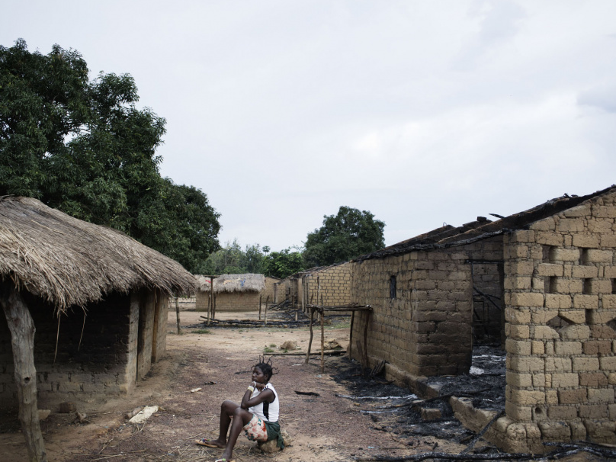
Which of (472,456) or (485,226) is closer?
(472,456)

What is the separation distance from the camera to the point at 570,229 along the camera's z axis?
18.5ft

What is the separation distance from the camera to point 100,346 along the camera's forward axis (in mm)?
7715

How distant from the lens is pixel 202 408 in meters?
7.86

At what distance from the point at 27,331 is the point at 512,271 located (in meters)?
5.45

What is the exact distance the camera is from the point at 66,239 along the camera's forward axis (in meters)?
6.85

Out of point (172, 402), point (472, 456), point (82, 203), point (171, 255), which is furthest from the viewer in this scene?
point (171, 255)

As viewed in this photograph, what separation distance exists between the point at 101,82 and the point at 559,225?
12.5 m

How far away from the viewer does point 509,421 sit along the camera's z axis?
5.48 m

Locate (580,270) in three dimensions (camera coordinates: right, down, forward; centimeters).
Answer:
(323, 47, 562)

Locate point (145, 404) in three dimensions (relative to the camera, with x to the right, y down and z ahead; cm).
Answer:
(-270, 288, 768)

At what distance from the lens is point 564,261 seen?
18.4 feet

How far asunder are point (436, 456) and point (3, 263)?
5.11 metres

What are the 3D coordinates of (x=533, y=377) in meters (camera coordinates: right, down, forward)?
(2.58, 1.69, 5.42)

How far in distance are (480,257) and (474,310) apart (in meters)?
4.08

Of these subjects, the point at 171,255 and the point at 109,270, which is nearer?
the point at 109,270

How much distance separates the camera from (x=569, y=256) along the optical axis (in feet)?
18.4

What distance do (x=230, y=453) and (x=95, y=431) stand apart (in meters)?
2.29

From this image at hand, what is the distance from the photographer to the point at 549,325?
585 centimetres

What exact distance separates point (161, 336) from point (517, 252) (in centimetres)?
895

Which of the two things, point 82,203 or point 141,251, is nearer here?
point 141,251

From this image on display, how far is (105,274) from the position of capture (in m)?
6.80

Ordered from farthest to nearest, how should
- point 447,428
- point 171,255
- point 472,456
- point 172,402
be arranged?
point 171,255, point 172,402, point 447,428, point 472,456
